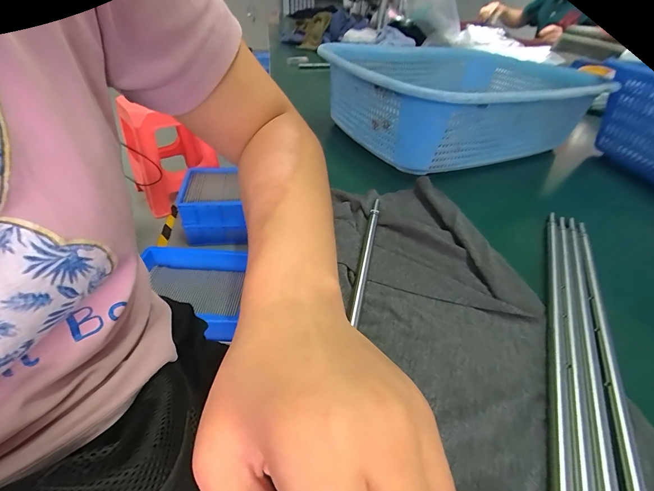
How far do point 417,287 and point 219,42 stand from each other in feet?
0.662

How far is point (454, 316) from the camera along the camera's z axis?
19.1cm

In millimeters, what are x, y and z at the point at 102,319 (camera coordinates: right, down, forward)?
(-157, 52, 222)

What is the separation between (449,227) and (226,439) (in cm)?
21.5

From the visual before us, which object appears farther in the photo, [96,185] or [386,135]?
[386,135]

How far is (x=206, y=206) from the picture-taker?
1.181 m

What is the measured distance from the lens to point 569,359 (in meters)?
0.170

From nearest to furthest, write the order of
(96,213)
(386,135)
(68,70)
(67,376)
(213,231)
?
(68,70), (96,213), (67,376), (386,135), (213,231)

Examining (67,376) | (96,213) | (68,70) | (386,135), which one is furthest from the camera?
(386,135)

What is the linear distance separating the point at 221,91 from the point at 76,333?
0.192 metres

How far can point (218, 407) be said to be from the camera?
0.110 m

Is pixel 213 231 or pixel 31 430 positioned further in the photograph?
pixel 213 231

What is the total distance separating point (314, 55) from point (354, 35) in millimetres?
109

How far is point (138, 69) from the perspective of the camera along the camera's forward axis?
0.631 ft

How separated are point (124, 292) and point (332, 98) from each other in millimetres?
316

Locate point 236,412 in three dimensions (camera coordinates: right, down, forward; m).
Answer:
(-0.030, 0.055, 0.104)

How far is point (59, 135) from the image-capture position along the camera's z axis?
0.159m

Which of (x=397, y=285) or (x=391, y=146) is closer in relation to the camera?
(x=397, y=285)

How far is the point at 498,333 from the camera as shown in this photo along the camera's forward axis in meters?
0.183

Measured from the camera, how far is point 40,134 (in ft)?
0.501

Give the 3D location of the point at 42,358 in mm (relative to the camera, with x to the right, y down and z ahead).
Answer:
(-182, 72, 203)

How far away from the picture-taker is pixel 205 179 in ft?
3.995

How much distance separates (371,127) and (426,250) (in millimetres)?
168
